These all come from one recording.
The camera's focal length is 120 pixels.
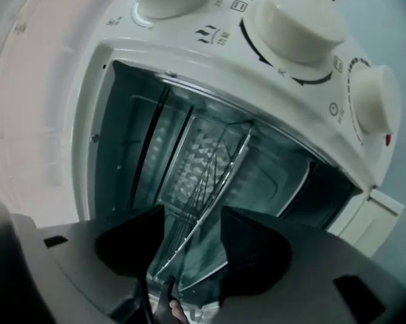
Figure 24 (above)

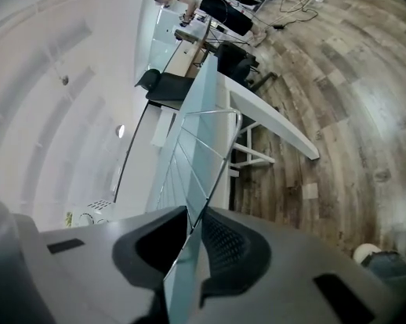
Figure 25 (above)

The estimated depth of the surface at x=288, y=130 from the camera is 34.5 centimeters.
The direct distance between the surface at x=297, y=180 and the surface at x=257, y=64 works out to 80.6 centimeters.
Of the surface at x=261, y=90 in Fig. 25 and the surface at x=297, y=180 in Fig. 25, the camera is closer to the surface at x=297, y=180 in Fig. 25.
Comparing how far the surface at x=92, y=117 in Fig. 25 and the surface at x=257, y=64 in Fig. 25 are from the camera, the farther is the surface at x=92, y=117 in Fig. 25.
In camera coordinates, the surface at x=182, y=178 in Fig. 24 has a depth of 33.6 centimeters.
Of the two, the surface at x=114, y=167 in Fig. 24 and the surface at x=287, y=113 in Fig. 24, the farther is the surface at x=114, y=167 in Fig. 24.
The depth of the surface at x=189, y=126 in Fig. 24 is 29.3 centimeters.
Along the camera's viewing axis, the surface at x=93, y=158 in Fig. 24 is 7.2 centimeters out.
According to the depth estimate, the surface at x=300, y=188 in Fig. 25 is 60.4 centimeters from the camera.
